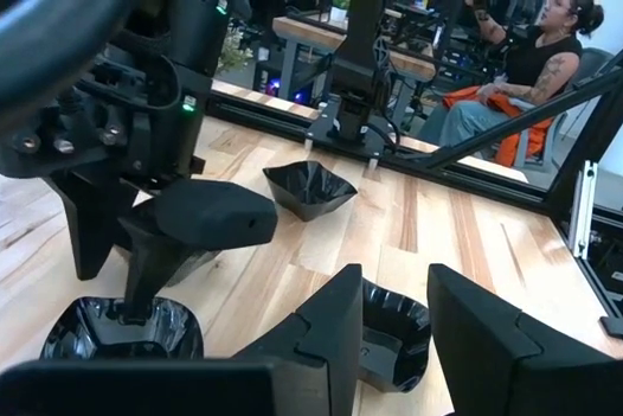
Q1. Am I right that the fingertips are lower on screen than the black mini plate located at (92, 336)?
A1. No

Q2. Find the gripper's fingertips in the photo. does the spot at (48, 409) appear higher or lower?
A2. Lower

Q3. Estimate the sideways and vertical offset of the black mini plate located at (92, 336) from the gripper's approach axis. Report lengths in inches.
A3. Left 6.9 in, then down 3.6 in

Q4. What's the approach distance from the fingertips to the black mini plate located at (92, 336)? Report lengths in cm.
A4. About 9.6 cm

